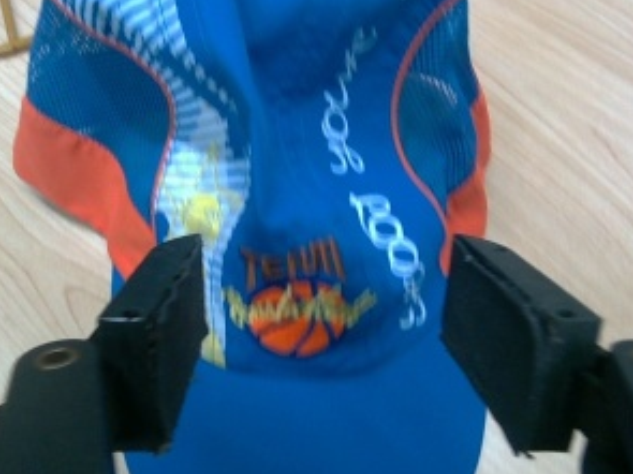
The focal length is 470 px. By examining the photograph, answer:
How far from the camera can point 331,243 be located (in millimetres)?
130

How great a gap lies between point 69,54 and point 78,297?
98mm

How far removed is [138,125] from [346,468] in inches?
5.46

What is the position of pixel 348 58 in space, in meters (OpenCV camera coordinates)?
(0.009, -0.052, 0.138)

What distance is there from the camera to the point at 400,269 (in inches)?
5.85

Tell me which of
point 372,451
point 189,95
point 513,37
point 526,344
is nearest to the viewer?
point 526,344

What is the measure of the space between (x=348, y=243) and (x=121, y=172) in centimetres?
9.7

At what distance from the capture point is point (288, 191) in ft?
0.421

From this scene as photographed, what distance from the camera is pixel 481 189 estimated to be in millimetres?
187

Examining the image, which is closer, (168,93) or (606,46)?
(168,93)

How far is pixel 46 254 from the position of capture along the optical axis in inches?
7.72

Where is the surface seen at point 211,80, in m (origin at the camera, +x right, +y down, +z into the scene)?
(-0.028, -0.042, 0.124)

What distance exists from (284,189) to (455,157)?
0.077m

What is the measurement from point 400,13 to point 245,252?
0.277ft

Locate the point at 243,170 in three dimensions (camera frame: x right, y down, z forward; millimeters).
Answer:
(-21, -19, 132)

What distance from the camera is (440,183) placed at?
16.9cm

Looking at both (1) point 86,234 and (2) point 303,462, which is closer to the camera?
(2) point 303,462

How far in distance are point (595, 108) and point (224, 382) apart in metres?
0.224

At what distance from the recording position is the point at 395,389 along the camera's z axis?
16.3 centimetres

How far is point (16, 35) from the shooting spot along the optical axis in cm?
22.5

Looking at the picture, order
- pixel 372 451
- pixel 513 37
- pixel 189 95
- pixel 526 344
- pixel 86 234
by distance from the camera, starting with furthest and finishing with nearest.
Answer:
pixel 513 37 > pixel 86 234 > pixel 372 451 > pixel 189 95 > pixel 526 344

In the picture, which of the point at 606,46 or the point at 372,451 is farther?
the point at 606,46

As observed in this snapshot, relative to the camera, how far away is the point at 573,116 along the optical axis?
0.792 feet
